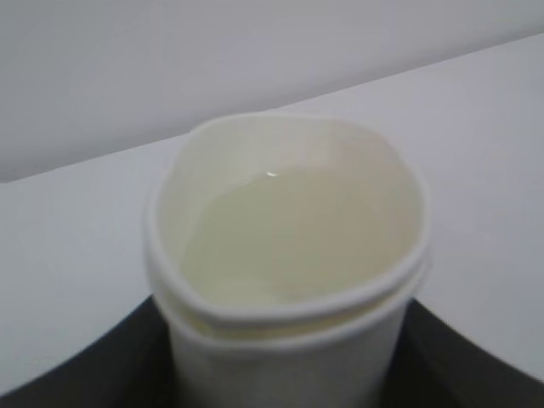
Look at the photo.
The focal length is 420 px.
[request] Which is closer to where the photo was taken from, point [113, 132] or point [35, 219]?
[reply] point [35, 219]
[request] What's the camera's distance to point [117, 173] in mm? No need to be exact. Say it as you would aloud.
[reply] three hundred eighteen millimetres
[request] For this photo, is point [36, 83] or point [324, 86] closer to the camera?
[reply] point [36, 83]
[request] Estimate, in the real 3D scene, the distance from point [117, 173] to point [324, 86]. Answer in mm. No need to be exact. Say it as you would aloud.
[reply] two hundred twenty-nine millimetres
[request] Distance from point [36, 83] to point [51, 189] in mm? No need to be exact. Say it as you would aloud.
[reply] seventy-five millimetres
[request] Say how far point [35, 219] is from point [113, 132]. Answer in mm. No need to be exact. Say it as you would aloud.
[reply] one hundred one millimetres
